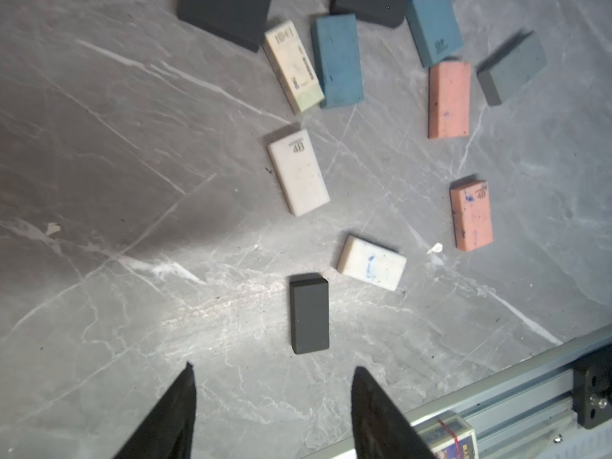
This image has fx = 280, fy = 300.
Rotate this image 180 degrees: would the dark grey eraser located at 308,290 then appear lower than the white eraser located at 291,154? No
If objects were handed over in order from the top of the image to the bottom, which of the black eraser located at 222,5 or the white eraser located at 291,154 would be handed over last? The white eraser
If the image were displayed upside down on a monitor, which of the black eraser located at 222,5 or the dark grey eraser located at 308,290 would a viewer see further up the screen? The dark grey eraser
